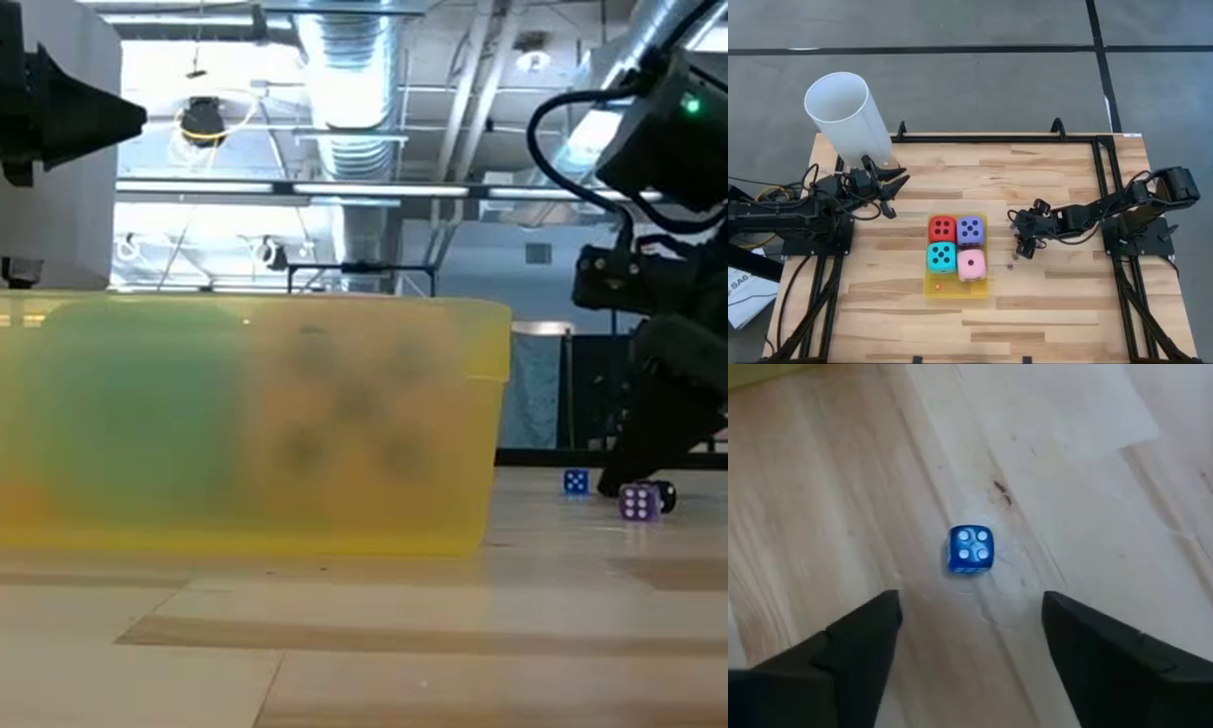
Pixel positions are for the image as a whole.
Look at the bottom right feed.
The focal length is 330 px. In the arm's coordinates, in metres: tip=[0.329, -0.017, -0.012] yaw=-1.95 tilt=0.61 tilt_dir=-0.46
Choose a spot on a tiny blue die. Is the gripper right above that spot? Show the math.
Tiny blue die: at (971, 550)
Going straight down, the gripper lands at: (970, 604)
Error right in the image ≈ -0.001 m
Error up in the image ≈ 0.016 m
Image right, in the arm's axes = (cos(yaw), sin(yaw)) = (cos(-1.95), sin(-1.95)) = (-0.370, -0.929)
Image up, in the arm's axes = (-sin(yaw), cos(yaw)) = (0.929, -0.370)
Move = error right × image right + error up × image up = -0.001 × (-0.370, -0.929) + 0.016 × (0.929, -0.370) = (0.015, -0.005) m
Goal = tip + move = (0.329, -0.017) + (0.015, -0.005) = (0.344, -0.022) m
Distance to move = √(0.015² + (-0.005)²) = 0.016 m
Lined up (within 0.02 m)? 0.016 < 0.02, so yes
